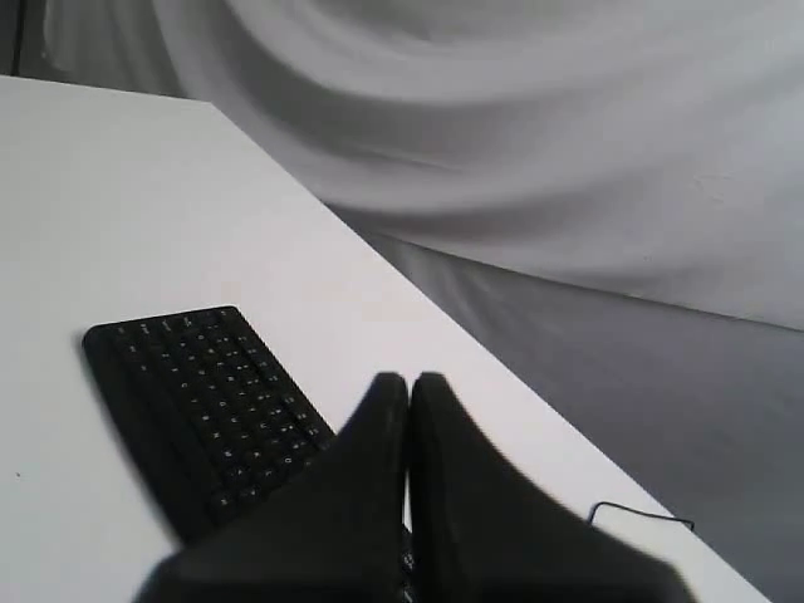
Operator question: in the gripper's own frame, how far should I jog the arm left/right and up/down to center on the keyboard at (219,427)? left 0.14 m; down 0.20 m
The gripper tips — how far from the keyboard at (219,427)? 0.39 m
